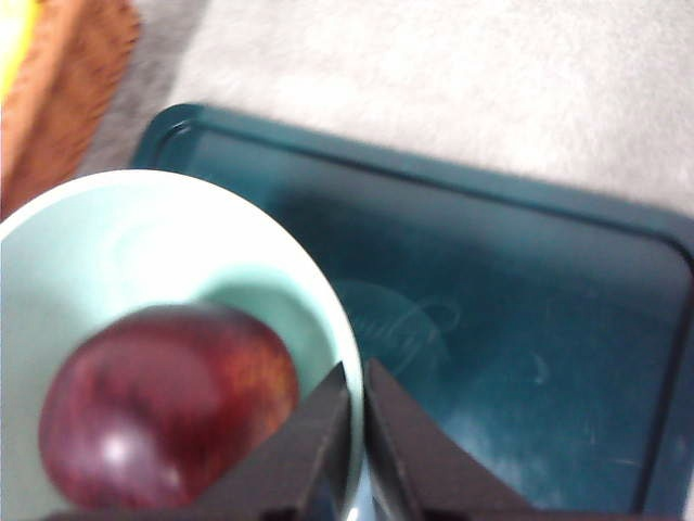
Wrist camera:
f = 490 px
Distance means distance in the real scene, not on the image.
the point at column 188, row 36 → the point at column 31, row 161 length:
10.3 cm
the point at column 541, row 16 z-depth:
21.7 cm
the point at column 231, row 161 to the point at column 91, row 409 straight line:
15.3 cm
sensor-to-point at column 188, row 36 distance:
26.5 cm
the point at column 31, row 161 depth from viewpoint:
23.0 cm
